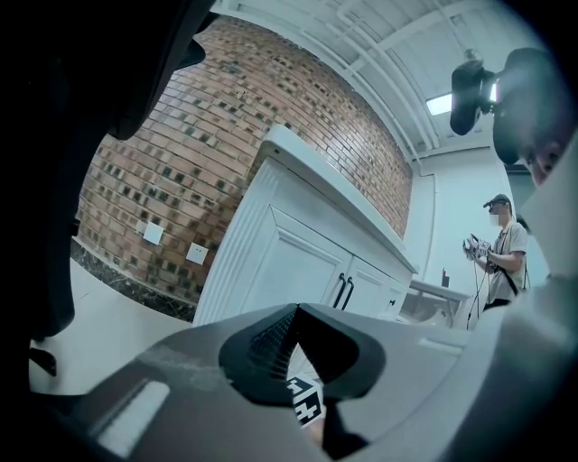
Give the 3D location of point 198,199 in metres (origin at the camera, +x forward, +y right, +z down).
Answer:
(0.572, -0.453, -0.159)

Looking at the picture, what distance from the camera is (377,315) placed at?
1.644 feet

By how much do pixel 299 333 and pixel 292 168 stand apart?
0.920 ft

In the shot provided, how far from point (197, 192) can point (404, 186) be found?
224.0 centimetres

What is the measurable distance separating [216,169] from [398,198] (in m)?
1.90

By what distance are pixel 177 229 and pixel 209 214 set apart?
6.90 inches

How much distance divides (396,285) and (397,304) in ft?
0.55

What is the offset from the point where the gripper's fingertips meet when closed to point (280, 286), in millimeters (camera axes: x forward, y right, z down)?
(183, -35, 67)

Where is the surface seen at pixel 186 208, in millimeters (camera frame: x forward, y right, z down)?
(550, -504, -114)

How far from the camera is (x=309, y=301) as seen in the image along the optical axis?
0.33 m

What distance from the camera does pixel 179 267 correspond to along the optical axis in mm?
541

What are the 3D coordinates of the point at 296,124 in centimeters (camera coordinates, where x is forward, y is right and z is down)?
(77.2, 2.8, -72.2)

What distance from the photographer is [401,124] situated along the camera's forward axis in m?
1.28

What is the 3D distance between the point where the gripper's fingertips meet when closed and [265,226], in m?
0.18

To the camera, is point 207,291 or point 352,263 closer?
point 207,291

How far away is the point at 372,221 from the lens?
351 mm

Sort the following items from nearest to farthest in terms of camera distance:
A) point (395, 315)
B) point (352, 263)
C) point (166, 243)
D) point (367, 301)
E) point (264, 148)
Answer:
1. point (264, 148)
2. point (352, 263)
3. point (367, 301)
4. point (166, 243)
5. point (395, 315)

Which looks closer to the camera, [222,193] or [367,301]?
[367,301]

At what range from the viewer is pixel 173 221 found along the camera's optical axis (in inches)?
20.67

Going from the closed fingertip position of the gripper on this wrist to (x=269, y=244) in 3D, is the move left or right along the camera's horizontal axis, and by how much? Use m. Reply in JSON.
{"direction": "left", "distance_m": 0.054}

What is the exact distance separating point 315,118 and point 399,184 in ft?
4.48

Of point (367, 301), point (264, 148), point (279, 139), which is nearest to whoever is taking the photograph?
point (279, 139)

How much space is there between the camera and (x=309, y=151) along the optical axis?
0.25m

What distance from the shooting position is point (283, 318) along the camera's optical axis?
0.09m

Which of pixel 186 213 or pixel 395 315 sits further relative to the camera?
pixel 395 315

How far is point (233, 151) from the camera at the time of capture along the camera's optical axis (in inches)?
24.61

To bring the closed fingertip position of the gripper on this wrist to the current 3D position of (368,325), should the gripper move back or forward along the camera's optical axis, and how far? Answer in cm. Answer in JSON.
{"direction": "back", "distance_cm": 4.3}
